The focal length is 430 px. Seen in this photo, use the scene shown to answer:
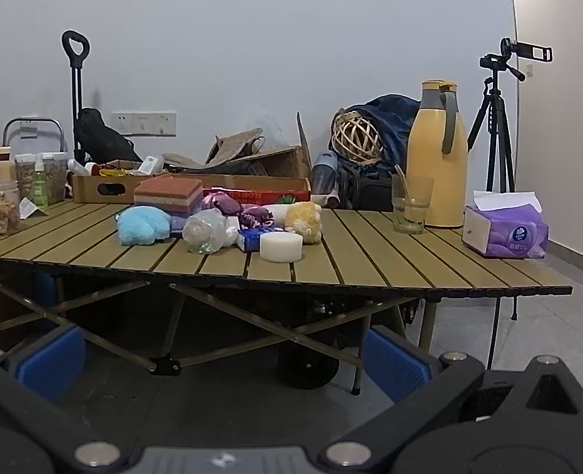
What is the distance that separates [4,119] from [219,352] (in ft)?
4.92

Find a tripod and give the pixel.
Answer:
(498, 123)

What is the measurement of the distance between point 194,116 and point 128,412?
1.06 metres

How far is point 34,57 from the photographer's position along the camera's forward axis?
4.574ft

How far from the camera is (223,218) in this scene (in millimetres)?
613

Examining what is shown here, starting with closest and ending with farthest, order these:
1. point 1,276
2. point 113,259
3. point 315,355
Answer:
point 113,259
point 1,276
point 315,355

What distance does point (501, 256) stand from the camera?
0.65m

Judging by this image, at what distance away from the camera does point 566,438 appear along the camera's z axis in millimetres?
56

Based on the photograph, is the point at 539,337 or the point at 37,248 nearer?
the point at 37,248

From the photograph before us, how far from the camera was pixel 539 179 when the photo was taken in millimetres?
2595

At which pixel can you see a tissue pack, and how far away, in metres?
(506,233), 0.643 metres

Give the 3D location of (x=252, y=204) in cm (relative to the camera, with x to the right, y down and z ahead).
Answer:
(-6.5, -5.4, 70.5)

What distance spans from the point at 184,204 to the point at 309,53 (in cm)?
105.7

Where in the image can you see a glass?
(411,202)

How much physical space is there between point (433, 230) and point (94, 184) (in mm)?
774

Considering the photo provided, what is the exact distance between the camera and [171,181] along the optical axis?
0.70 m

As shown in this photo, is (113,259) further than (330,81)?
No

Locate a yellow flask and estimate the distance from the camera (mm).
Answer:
[437, 176], 850 mm

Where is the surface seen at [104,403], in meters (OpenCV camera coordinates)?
(-0.465, 0.433, 0.960)

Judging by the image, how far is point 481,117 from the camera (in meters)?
1.33

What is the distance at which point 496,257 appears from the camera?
0.66 m
